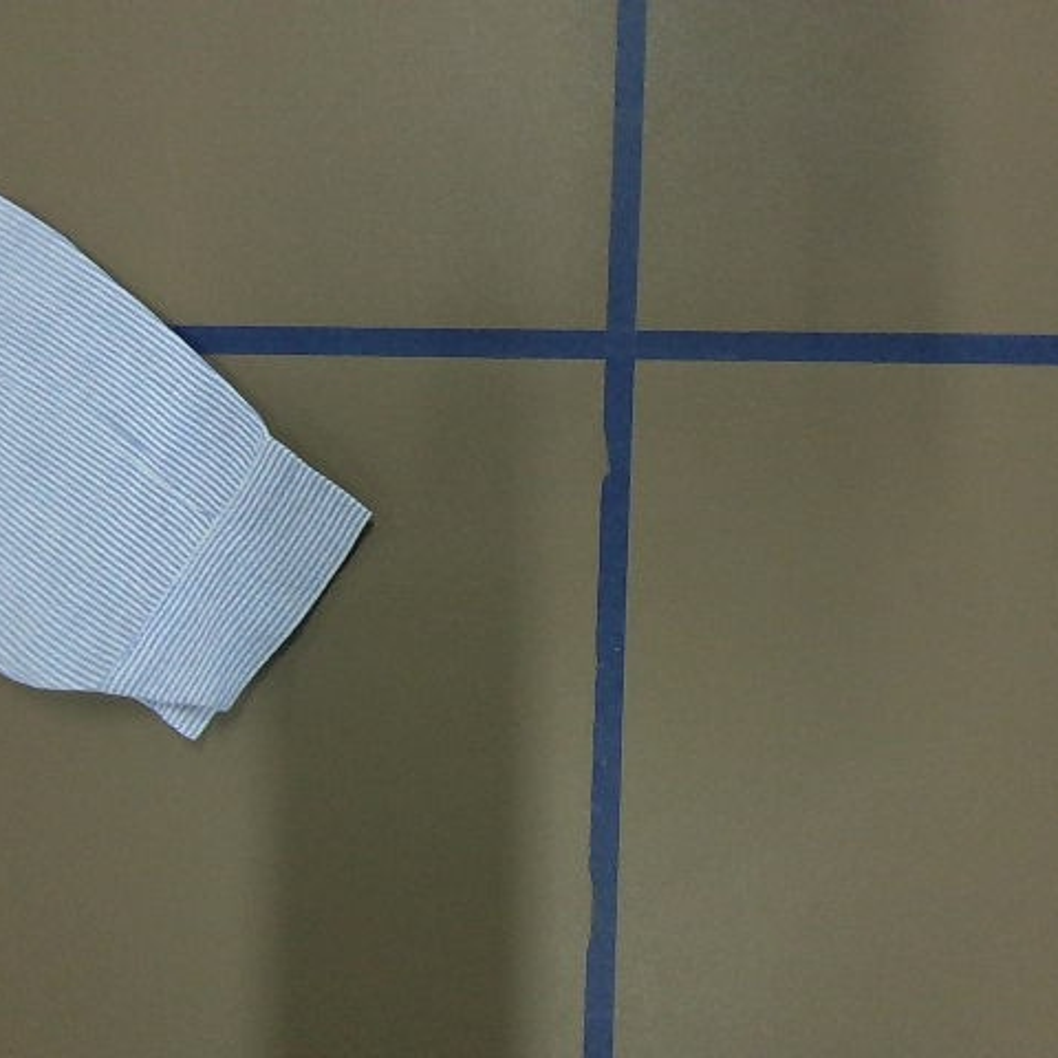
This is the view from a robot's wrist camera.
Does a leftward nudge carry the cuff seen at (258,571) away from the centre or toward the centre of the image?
away from the centre
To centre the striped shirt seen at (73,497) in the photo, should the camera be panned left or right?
left
